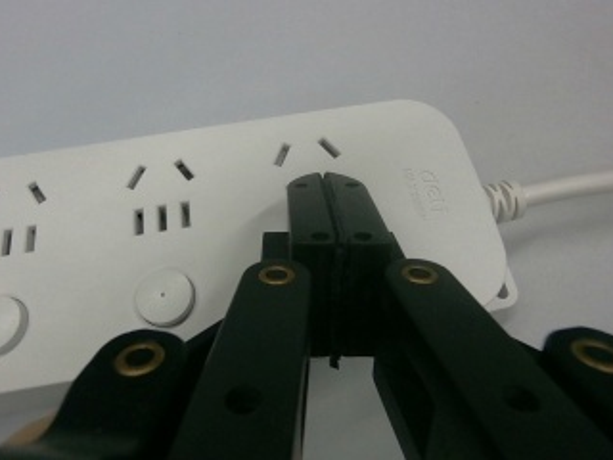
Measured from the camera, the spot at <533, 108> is 6.7 in away.
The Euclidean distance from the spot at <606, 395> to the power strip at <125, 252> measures 4.1 in.
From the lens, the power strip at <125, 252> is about 4.3 in away.
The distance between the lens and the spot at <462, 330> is 2.5 in.
